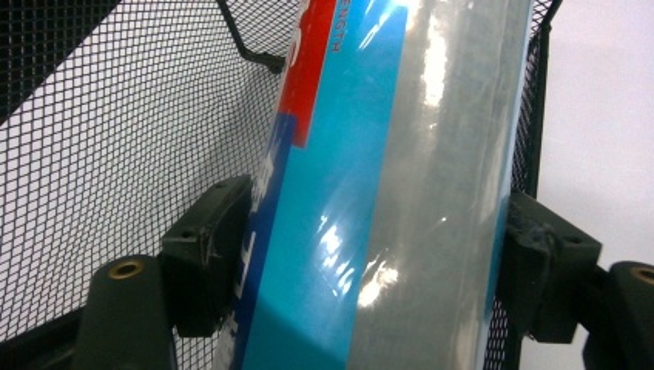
Of the point at (602, 255) and the point at (236, 162), the camera is closer to the point at (602, 255).
Relative to the point at (606, 219), the point at (105, 181) is further back by 3.7 cm.
Relative to the camera, the point at (622, 134) sits at a depth of 18.2 cm.
Looking through the camera, the point at (583, 168) is about 17.6 cm away.
Straight-line distance, the point at (602, 255) to the point at (583, 168): 4.6 cm.
